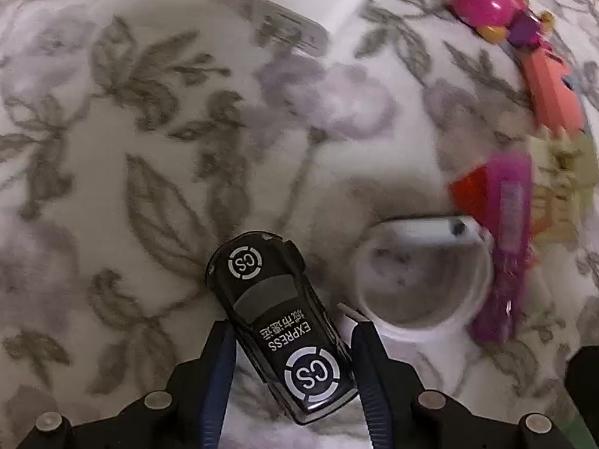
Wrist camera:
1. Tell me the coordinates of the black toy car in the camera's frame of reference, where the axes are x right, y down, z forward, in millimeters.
0, 31, 112
